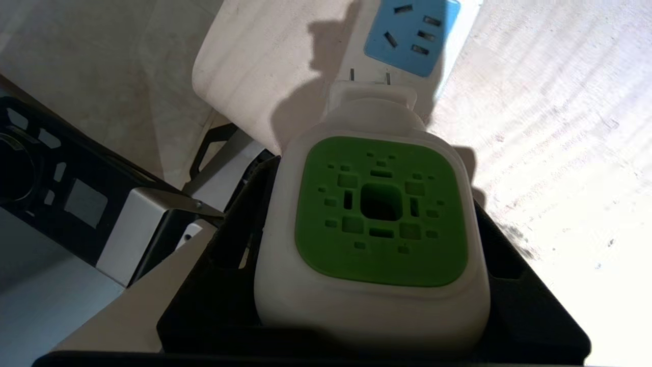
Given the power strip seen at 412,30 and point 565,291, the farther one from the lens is point 565,291.
